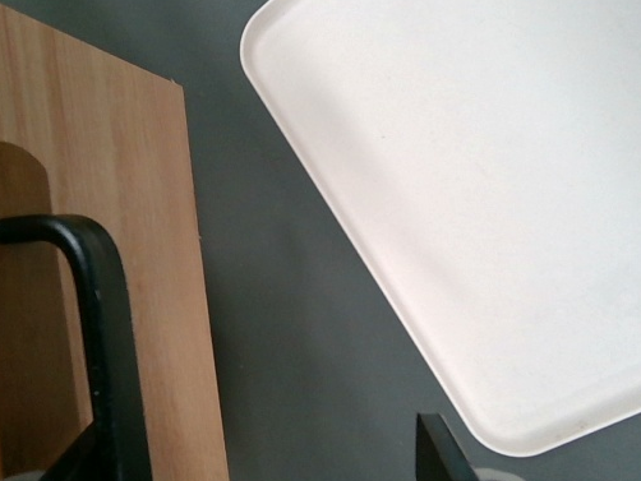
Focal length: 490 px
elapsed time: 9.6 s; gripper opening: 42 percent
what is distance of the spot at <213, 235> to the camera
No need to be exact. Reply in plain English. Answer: The camera sees the spot at <213, 235> at a depth of 42 cm.
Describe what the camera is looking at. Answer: A white tray with a raised rim lies on a plain dark grey surface, running out of view at the upper right. On the left is a piece of light brown wood with a black bar-like handle in front of it. A small dark part, probably a gripper finger, pokes in at the bottom edge.
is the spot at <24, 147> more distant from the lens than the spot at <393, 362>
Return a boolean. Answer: false
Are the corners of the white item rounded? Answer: Yes, the corners that can be seen are rounded.
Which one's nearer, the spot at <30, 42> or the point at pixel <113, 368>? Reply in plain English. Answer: Of the point at pixel <113, 368> and the spot at <30, 42>, the one nearer the lens is the point at pixel <113, 368>.
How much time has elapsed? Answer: The elapsed time is 9.6 s.
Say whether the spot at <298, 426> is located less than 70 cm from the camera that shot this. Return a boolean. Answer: true
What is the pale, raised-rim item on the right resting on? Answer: A dark grey surface
